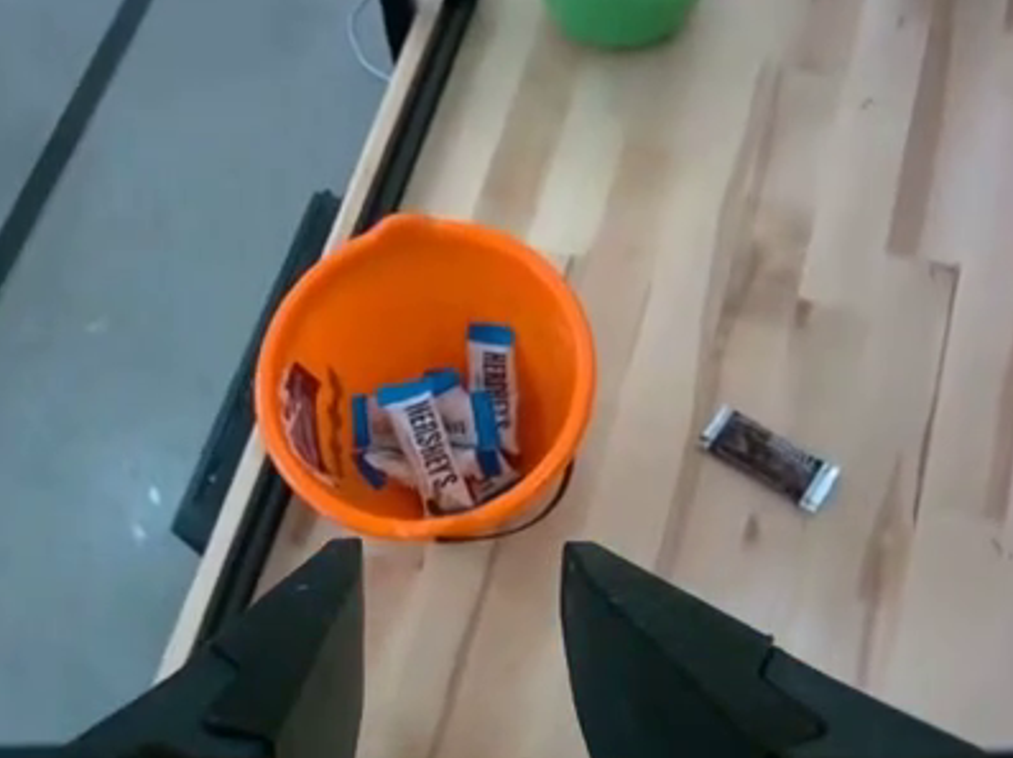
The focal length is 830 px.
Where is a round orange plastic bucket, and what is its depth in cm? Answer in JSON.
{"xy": [429, 274], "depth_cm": 46.2}
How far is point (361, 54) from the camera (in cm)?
171.2
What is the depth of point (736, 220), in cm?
54.8
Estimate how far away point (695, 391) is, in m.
0.52
